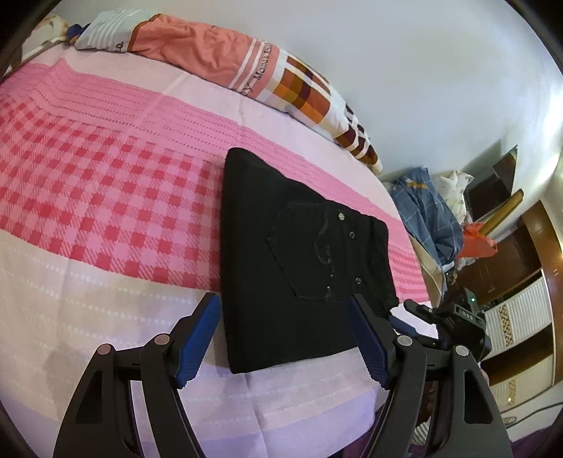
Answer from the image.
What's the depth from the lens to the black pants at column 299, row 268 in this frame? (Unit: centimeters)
21.3 centimeters
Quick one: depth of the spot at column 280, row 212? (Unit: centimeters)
22.7 centimeters
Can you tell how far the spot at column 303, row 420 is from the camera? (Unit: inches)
6.0 inches
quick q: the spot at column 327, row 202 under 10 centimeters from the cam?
no
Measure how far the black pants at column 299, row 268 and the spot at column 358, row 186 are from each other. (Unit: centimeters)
43.2 centimeters
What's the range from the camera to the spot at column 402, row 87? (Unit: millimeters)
561 millimeters
